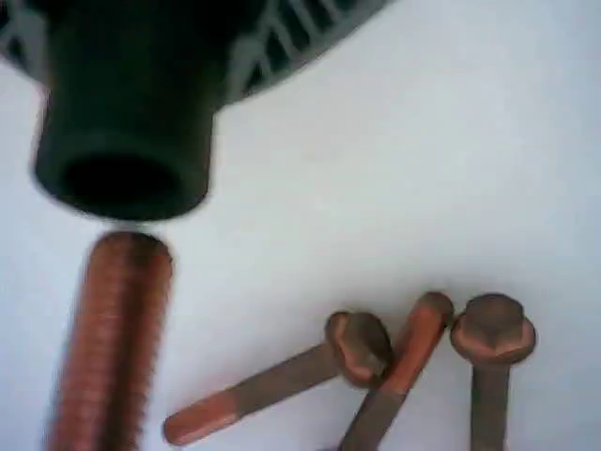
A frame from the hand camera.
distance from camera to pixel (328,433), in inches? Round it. About 8 in.
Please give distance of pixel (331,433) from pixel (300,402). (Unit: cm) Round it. About 2 cm.
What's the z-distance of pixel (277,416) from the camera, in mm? About 198 mm.
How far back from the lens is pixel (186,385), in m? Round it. About 0.20 m.
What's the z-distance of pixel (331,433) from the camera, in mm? About 202 mm.
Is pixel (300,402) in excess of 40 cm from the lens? No.
